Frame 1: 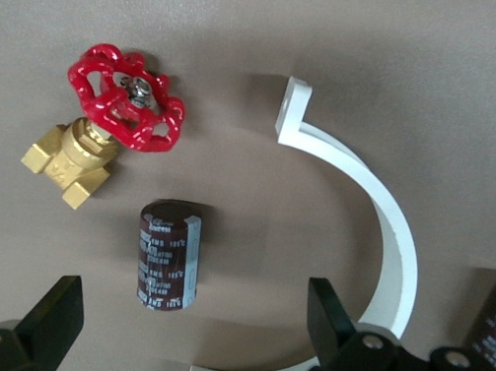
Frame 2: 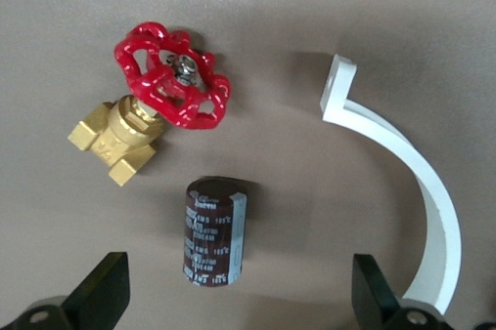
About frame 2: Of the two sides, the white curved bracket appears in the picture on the right.
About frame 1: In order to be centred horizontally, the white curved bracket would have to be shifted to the left.
